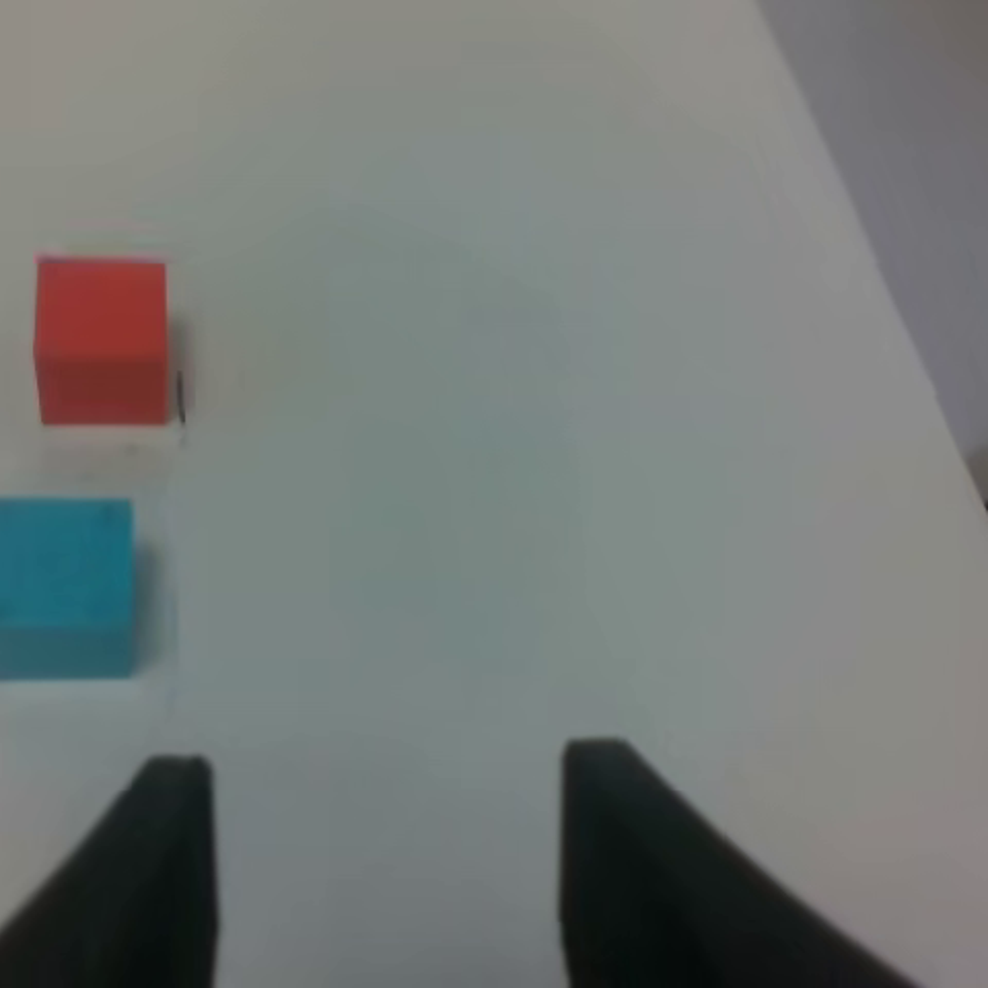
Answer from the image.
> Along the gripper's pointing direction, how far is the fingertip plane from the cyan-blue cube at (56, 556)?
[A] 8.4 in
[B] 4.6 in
A
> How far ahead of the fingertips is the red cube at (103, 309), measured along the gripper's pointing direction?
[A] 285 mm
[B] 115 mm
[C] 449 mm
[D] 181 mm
A
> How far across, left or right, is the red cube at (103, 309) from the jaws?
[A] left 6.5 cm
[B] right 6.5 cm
A
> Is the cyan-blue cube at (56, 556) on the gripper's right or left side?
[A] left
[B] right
A
